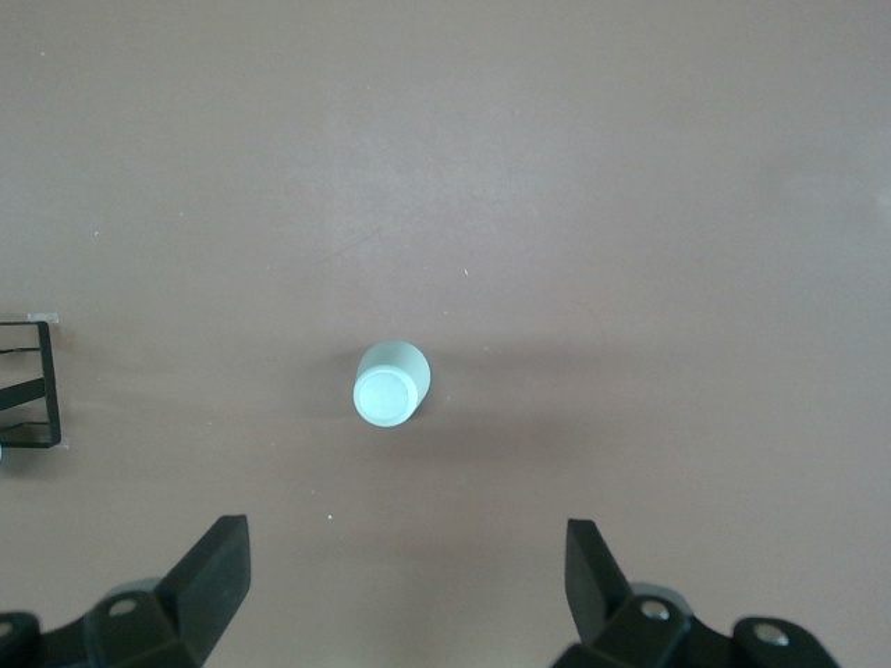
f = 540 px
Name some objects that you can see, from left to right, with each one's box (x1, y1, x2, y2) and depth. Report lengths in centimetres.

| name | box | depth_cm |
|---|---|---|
| black metal rack | [0, 321, 61, 448] | 55.4 |
| light blue cup | [354, 340, 430, 427] | 46.6 |

